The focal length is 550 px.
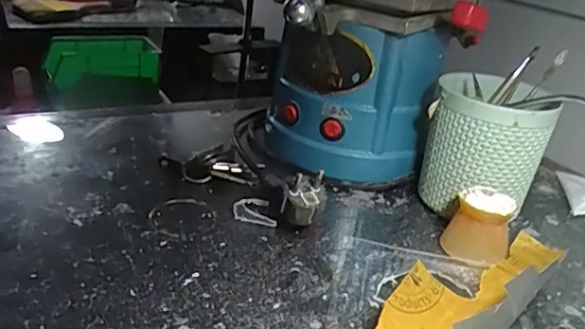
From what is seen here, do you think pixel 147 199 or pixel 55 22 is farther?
pixel 55 22

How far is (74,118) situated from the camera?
0.569 meters

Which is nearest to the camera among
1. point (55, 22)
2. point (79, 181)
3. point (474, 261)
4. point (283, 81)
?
point (474, 261)

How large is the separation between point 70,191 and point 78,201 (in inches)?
0.77

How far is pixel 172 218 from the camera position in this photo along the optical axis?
0.421m

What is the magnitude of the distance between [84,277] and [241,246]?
0.360 feet

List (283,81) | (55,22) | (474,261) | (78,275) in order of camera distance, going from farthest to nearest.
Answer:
(55,22) > (283,81) > (474,261) > (78,275)

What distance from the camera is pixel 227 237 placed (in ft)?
1.351

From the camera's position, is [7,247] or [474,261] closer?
[7,247]

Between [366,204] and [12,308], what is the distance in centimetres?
28.6

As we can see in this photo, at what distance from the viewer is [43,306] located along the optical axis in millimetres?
323

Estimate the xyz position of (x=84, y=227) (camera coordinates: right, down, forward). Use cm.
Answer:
(-15.4, 4.6, 40.2)

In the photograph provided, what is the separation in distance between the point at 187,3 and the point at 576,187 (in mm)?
973

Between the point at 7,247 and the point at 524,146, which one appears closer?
the point at 7,247

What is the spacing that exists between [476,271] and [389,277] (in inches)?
2.76

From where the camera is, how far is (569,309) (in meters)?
0.378

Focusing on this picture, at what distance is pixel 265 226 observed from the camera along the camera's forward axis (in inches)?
16.92

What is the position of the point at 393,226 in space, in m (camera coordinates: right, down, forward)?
(0.083, 0.051, 0.453)

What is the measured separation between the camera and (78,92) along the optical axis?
89.3 centimetres

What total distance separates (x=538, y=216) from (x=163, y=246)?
32.9 centimetres

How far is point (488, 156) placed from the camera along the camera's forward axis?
43.2 centimetres

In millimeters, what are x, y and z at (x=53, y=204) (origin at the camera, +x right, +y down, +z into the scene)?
(-185, 31, 421)

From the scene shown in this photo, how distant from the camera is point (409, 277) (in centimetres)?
34.5
